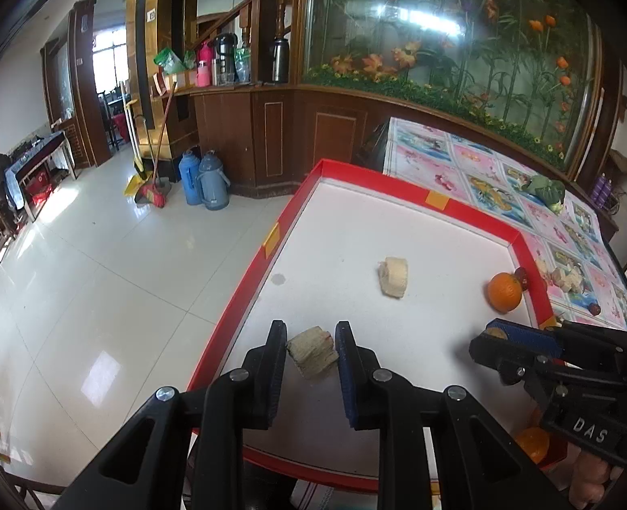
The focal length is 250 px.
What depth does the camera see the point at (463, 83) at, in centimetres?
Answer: Roughly 92 cm.
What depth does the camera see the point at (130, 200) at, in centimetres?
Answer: Roughly 160 cm.
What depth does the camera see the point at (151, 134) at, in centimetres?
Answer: Roughly 148 cm.
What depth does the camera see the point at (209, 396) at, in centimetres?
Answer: Roughly 6 cm.
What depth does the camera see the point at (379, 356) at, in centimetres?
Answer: Roughly 14 cm.
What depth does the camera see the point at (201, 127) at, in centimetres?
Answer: Roughly 132 cm.
